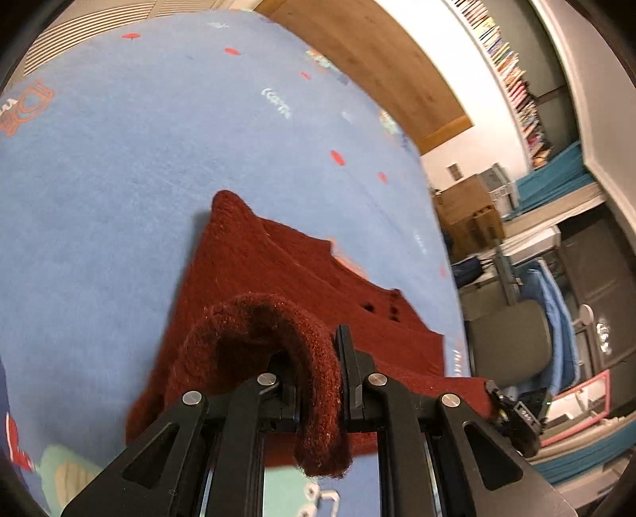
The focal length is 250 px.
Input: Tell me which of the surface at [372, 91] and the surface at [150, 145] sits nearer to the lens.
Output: surface at [150, 145]
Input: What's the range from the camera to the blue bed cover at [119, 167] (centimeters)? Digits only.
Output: 22.9
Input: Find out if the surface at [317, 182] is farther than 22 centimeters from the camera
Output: yep
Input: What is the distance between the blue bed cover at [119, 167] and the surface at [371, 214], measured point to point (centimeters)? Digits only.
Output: 58.5
